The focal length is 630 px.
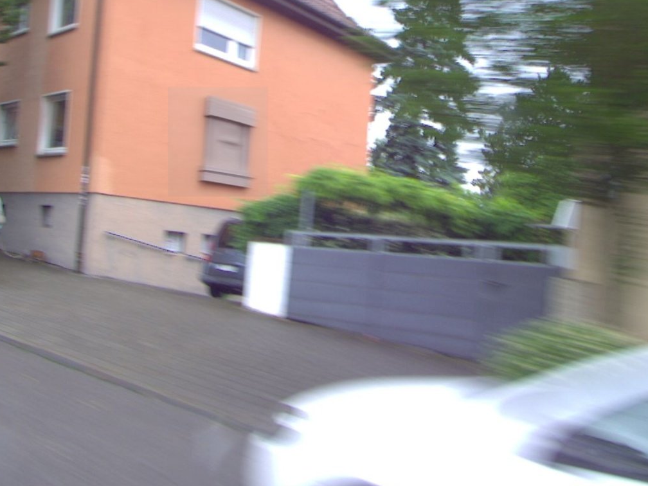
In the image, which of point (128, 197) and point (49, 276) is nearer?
point (49, 276)

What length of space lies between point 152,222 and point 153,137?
1.95m

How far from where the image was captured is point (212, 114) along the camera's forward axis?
16.4 m

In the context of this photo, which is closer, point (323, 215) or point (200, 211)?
point (323, 215)

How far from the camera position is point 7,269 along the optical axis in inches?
554

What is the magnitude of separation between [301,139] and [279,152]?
1008mm

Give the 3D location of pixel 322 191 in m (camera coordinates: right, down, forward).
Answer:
(-0.02, -0.86, 11.03)

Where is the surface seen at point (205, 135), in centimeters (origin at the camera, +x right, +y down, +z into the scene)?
(-377, -329, 2032)

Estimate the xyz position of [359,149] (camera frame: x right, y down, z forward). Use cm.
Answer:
(119, -300, 2107)

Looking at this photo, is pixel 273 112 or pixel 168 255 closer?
pixel 168 255

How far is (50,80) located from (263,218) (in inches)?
311

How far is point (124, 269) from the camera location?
14751 mm

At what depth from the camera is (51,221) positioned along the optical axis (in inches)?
615

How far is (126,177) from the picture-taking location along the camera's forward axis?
1467cm

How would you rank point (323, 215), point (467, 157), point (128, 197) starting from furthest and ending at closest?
point (128, 197) > point (323, 215) > point (467, 157)

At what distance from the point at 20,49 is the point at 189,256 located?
7.10 meters

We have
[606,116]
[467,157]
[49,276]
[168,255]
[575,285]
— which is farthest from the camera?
[168,255]

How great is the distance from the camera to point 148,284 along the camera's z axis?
15.3 metres

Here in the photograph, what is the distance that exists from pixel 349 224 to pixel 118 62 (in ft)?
21.7

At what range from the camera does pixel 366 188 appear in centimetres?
1198

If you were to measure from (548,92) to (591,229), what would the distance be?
14.7 feet

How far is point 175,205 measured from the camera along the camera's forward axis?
1570 centimetres

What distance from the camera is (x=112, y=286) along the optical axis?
43.1 feet
